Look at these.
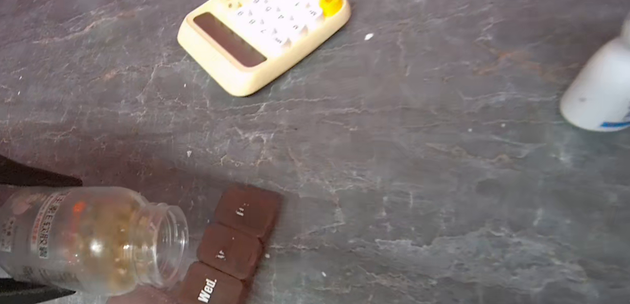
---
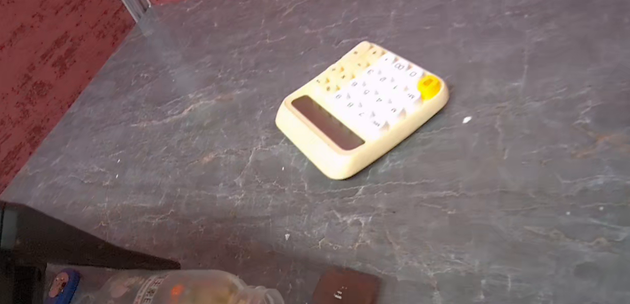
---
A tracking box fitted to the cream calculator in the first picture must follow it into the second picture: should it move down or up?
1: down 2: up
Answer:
1
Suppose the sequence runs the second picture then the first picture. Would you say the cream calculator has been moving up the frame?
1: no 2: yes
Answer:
2
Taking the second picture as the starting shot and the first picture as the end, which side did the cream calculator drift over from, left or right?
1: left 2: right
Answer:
2
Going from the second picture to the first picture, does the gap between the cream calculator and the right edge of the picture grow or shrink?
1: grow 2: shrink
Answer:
1
